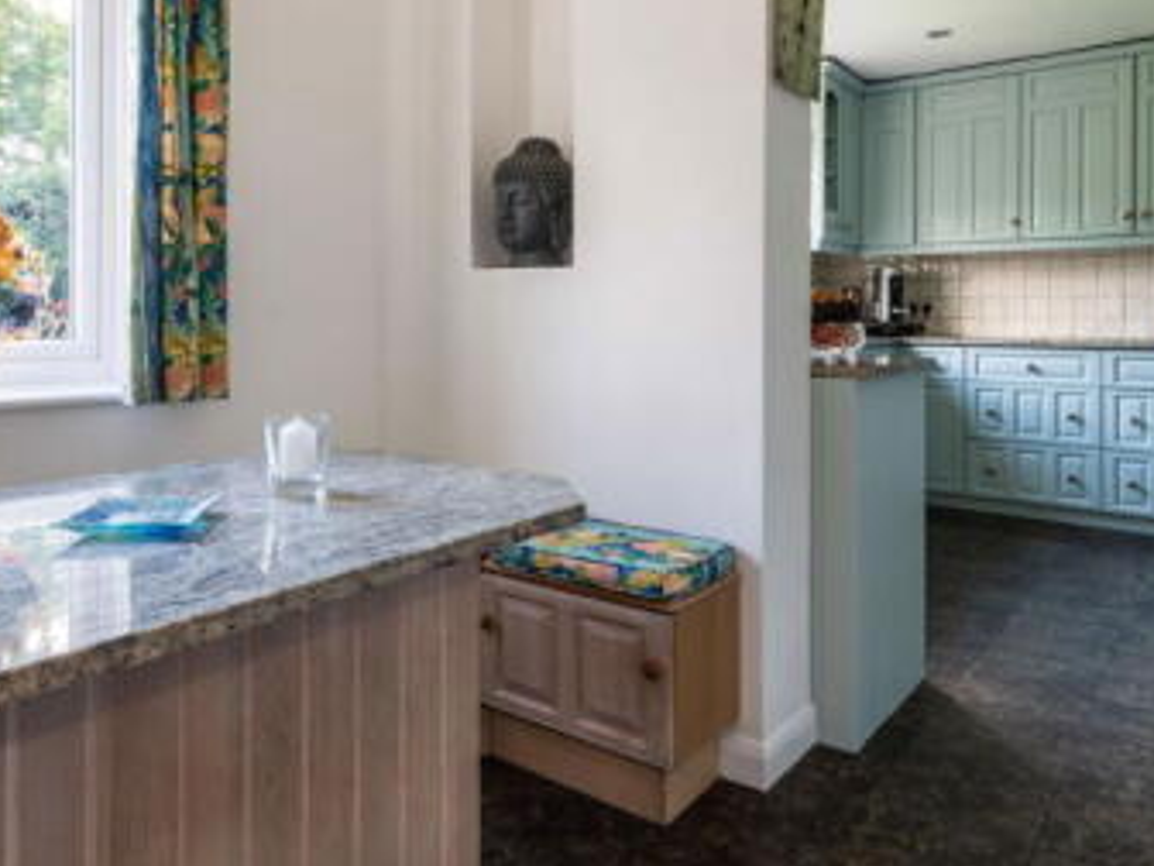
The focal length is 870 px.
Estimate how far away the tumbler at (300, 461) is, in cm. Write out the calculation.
Edges: (297, 414), (297, 497)
Actual span ≈ 14.8 cm
Span in pixels = 497 - 414 = 83 px
Depth = focal length * actual span / span in pixels = 870 * 14.8 / 83 = 155.1 cm
